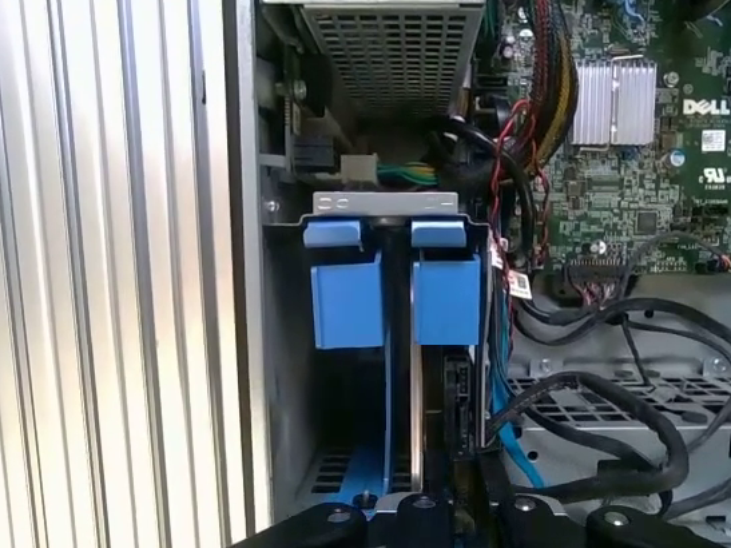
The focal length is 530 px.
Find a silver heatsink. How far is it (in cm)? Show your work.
Position in the image: (616, 104)
Edges: (611, 144), (615, 60)
Span in the image = sqrt((615 - 611)^2 + (144 - 60)^2) = 84 px
Actual span ≈ 4.4 cm
Depth = focal length * actual span / span in the image = 530 * 4.4 / 84 = 27.8 cm
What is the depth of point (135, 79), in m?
0.30
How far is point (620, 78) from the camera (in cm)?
28.2
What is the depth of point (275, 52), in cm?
16.4
